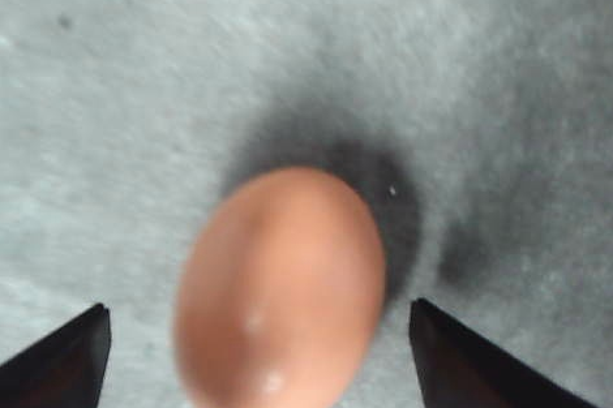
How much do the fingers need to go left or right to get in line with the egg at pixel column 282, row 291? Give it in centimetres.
right 0.3
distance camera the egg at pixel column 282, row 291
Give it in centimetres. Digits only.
11.2
